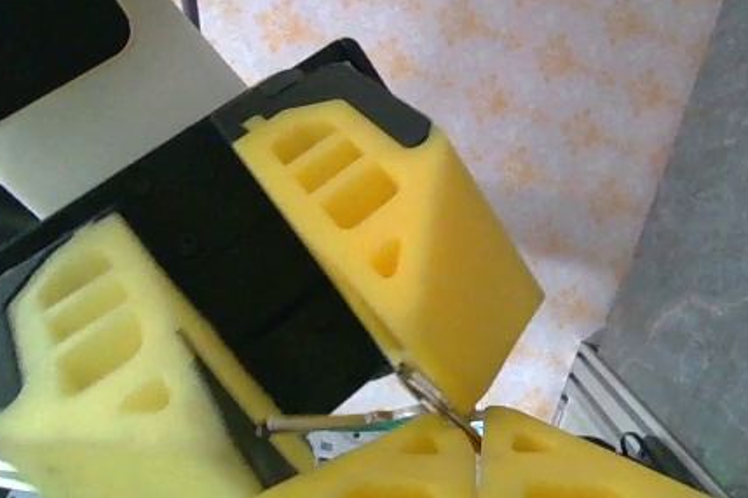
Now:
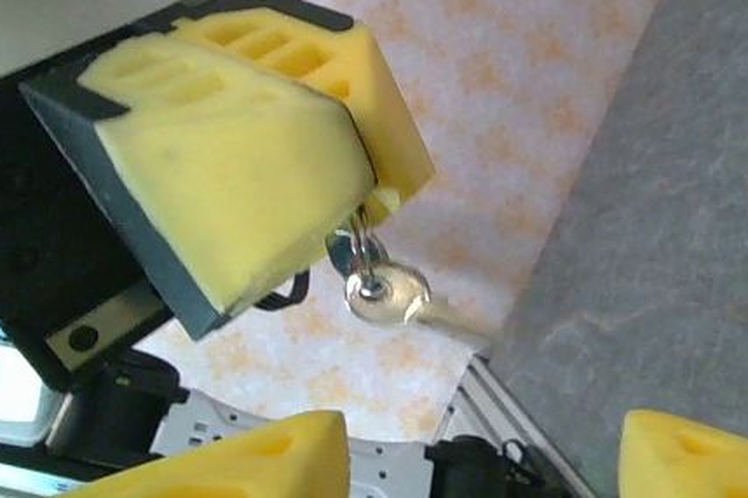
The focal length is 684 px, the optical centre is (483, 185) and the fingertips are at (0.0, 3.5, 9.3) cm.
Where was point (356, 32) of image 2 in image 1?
[427, 146]
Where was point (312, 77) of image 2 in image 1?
[368, 228]
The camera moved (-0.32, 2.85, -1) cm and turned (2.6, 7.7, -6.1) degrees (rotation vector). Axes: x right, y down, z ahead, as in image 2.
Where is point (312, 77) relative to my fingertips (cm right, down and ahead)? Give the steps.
In image 1: (368, 228)
Lens distortion: small
Without the rotation = (368, 228) rotated by (-2.6, -7.7, 6.1) degrees = (264, 243)
Disparity in y = 243 - 77 = 166 px
Pixels from centre = 243 - 185 = 58 px
Depth = (focal length * move down - pixels from centre * move ahead) / disparity = (684 * 2.85 - 58 * (-1)) / 166 = (1949.4 - (-58)) / 166 = 2007.4 / 166 = 12.1 cm
Right of the camera = (x - centre x) * depth / focal length = (312 - 483) * 12.1 / 684 = -3.0 cm
Down from the camera = (y - centre y) * depth / focal length = (77 - 185) * 12.1 / 684 = -1.9 cm
Offset = (right, down, depth) - fingertips = (-3.0, -1.9, 12.1) - (0.0, 3.5, 9.3) = (-3.0, -5.4, 2.8) cm
Between the fingers? no
